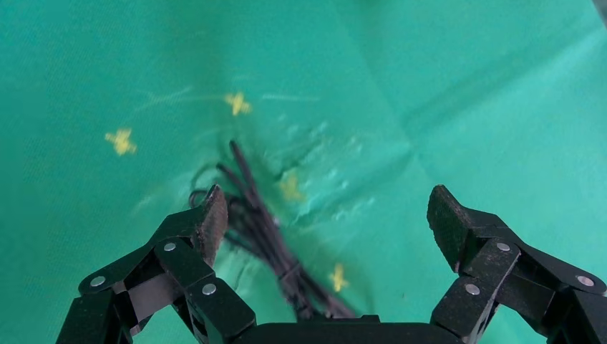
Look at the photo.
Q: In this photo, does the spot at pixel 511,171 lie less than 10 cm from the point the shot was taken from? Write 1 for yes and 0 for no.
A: 0
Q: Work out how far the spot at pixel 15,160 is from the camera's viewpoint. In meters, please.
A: The camera is 0.145 m from the spot at pixel 15,160.
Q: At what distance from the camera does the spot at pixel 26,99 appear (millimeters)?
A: That's 150 mm.
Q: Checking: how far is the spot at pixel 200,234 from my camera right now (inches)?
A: 4.3 in from the camera.
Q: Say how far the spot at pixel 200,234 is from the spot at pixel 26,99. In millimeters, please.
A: Roughly 121 mm in a straight line.
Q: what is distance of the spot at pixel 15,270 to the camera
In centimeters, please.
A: Roughly 14.0 cm from the viewpoint.
